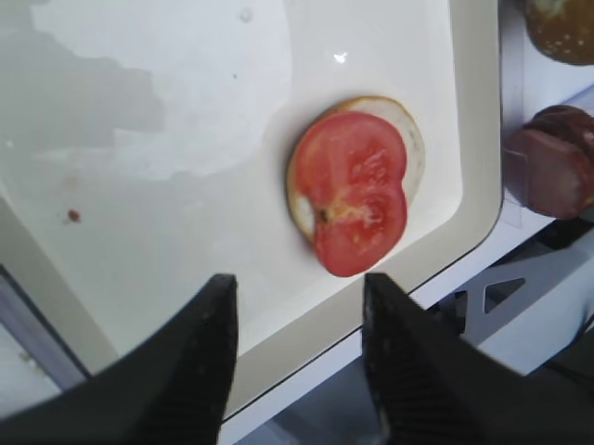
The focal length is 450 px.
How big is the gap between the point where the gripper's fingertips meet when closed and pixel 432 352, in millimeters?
49

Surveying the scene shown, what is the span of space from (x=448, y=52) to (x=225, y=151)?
0.465 feet

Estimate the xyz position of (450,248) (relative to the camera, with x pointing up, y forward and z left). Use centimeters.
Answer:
(-3.2, 30.3, -10.1)

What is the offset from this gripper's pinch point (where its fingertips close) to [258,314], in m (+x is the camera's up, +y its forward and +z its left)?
(-0.037, 0.139, 0.024)

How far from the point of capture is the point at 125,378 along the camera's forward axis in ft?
0.230

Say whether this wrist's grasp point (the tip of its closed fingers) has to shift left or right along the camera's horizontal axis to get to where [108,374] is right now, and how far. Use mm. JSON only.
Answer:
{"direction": "left", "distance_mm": 31}

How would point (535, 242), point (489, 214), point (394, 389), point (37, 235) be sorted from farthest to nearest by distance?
point (535, 242), point (489, 214), point (37, 235), point (394, 389)

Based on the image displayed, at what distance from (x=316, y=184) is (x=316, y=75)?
0.053 meters

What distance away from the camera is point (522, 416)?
0.186 feet

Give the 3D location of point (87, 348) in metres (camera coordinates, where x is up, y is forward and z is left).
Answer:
(-0.065, 0.202, 0.093)

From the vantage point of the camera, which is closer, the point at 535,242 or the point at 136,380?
the point at 136,380

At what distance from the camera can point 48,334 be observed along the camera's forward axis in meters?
0.176

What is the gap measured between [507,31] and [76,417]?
0.258 metres

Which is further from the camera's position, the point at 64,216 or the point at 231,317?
the point at 64,216

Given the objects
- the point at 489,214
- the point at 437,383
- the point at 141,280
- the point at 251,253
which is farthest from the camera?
the point at 489,214

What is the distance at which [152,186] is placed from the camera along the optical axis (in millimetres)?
200

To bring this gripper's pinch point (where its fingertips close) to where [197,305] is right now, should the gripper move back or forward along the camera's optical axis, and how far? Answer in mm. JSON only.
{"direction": "back", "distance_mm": 24}

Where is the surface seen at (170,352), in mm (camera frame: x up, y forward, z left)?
(-26, 79, 22)

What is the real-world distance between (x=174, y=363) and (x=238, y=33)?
0.507ft

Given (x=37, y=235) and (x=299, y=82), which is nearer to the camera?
(x=37, y=235)

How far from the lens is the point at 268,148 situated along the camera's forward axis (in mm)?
222

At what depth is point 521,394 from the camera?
6.4 centimetres

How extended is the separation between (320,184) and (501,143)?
4.99 inches

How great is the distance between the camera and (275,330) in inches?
10.69

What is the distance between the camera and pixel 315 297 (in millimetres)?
278

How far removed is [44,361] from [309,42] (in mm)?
174

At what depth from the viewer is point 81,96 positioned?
173mm
